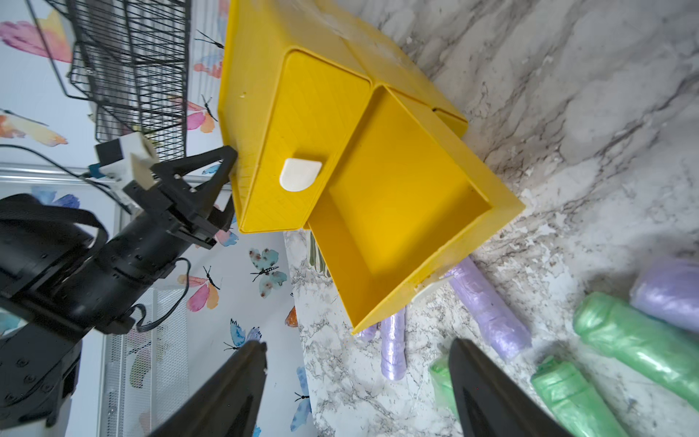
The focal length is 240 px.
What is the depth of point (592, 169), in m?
0.207
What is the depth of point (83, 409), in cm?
49.2
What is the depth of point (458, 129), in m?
0.280
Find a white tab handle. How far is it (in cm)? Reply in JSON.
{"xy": [301, 173], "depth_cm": 22.6}
